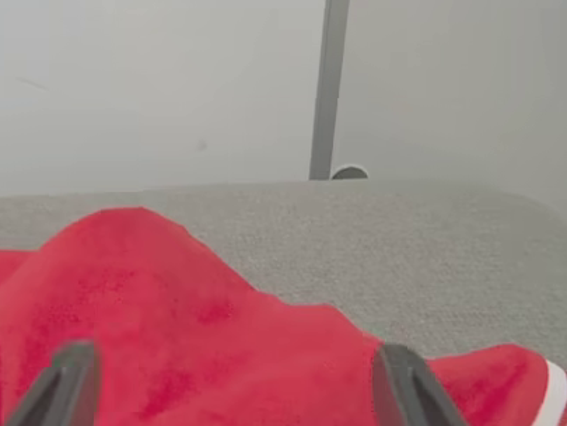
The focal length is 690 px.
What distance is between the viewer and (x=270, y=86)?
636mm

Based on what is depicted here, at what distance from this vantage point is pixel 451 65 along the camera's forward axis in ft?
2.204

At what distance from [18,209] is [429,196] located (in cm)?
25.4

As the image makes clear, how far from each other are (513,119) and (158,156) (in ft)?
1.167

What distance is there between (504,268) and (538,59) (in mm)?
377

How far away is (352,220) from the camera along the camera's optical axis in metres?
0.413

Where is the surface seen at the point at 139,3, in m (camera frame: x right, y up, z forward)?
(-0.120, 0.173, 0.572)

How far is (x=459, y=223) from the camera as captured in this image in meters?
0.420

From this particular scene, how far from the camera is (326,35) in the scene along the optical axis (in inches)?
24.53

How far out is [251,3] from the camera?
0.593 metres

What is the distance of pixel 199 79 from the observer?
618 millimetres

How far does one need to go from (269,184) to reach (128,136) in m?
0.231

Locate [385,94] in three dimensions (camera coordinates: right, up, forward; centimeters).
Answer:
(9.6, 11.1, 67.3)

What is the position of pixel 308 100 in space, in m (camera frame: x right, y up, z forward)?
(0.022, 0.104, 0.652)

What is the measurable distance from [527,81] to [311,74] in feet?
0.718

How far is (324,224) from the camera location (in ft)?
1.337

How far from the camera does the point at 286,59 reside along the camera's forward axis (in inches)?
24.65
